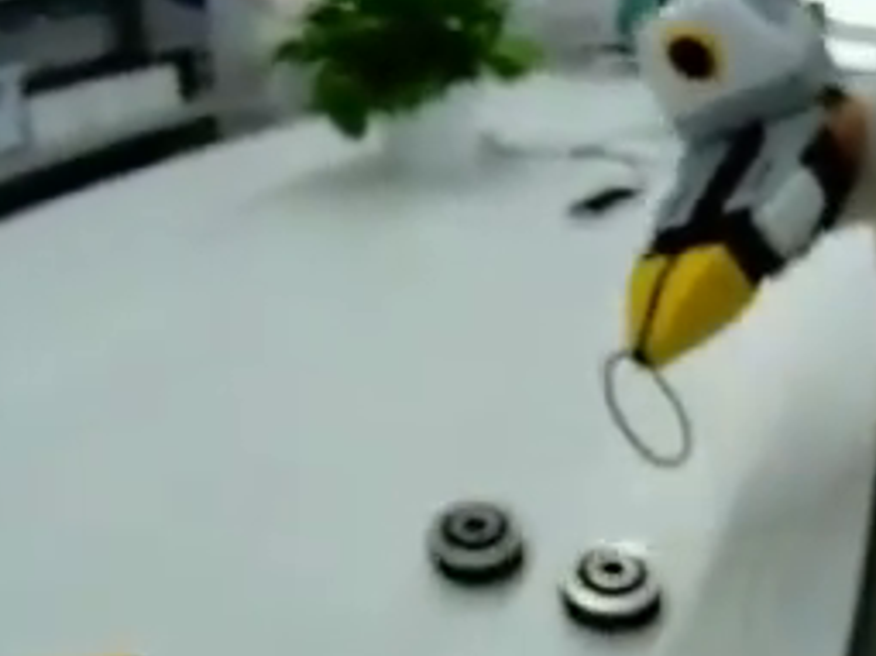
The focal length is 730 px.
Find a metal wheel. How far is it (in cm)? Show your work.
Position in the image: (479, 544)
Opposite edges: (427, 542), (523, 542)
Span in the image = 523 - 427 = 96 px
True span ≈ 4.2 cm
Distance = focal length · true span / span in the image = 730 · 4.2 / 96 = 31.9 cm
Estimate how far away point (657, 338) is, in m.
0.254
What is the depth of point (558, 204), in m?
0.830
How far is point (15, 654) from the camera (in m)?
0.250
